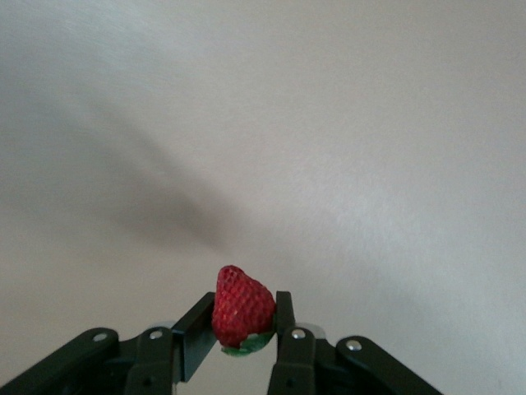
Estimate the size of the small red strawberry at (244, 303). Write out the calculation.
True size ≈ 3.3 cm
Edges: (239, 355), (247, 275)
Size in the image = √((247 − 239)² + (355 − 275)²) = 80 px
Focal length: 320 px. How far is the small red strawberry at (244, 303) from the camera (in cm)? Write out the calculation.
Depth = focal length × true size / size in the image = 320 × 3.3 / 80 = 13.2 cm
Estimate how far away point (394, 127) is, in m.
0.23
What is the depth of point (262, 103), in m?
0.21
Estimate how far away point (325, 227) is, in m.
0.23
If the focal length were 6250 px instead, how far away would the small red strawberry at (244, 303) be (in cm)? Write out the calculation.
Depth = focal length × true size / size in the image = 6250 × 3.3 / 80 = 257.8 cm
